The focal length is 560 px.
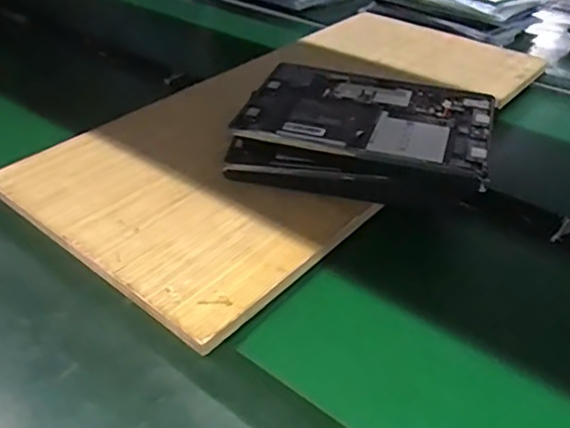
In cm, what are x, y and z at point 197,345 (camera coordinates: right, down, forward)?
(-6.6, 10.0, 42.4)

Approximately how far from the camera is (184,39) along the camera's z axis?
113.1cm

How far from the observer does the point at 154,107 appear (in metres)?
0.72

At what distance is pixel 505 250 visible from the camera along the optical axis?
1.849ft

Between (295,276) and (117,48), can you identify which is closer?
(295,276)

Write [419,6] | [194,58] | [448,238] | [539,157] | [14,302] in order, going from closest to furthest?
[14,302] → [448,238] → [539,157] → [419,6] → [194,58]

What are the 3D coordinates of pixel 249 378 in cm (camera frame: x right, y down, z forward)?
(-2.7, 12.4, 42.1)

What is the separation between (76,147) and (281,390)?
15.39 inches

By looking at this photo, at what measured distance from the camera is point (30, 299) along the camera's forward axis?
500 millimetres

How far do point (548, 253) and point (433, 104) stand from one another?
0.639 feet

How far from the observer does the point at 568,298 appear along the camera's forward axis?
55.3cm

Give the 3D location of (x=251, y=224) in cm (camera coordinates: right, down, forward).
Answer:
(-3.2, 1.0, 53.4)

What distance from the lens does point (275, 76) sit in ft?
2.13

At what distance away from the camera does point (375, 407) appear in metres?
0.45

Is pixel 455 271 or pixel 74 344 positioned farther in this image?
pixel 455 271

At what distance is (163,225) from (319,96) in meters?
0.23

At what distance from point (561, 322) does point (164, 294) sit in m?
0.39

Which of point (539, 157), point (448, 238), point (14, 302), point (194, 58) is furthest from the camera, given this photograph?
point (194, 58)

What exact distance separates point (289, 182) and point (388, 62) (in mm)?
362

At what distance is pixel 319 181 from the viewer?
560 millimetres

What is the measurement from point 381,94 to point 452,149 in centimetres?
12.4

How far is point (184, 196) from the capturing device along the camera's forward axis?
569 mm
